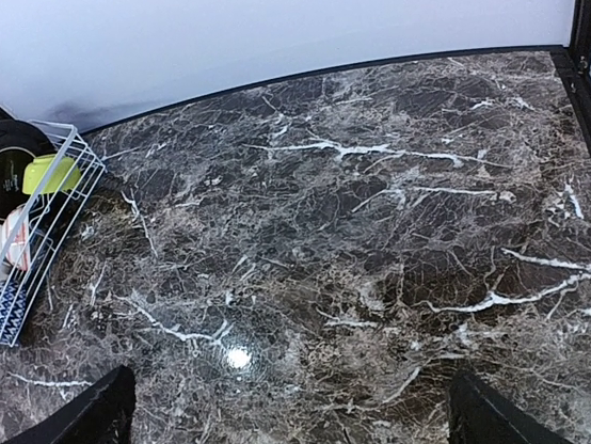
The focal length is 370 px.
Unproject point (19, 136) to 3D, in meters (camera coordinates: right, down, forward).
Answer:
(-0.482, -0.146, 0.501)

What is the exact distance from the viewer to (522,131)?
0.336 metres

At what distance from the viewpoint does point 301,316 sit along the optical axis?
13.49 inches

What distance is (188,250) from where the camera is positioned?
1.423ft

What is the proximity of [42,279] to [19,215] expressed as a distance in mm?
126

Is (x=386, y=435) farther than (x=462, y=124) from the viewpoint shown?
No

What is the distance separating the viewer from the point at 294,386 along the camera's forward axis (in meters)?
0.312

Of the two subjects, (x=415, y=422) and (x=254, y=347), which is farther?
(x=254, y=347)

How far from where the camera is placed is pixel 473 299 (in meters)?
0.288

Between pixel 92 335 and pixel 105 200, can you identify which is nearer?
pixel 92 335

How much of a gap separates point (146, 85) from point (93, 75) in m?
0.116

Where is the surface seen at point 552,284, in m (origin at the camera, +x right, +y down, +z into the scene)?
(0.224, 0.056, 0.263)

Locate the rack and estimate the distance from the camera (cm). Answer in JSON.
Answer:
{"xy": [34, 241], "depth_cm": 48.5}

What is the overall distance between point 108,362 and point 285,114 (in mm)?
402

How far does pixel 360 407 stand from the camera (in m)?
0.283

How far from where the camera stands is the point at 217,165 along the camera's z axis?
1.584 feet

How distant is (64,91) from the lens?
2.059ft

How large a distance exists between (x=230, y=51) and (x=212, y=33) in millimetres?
42
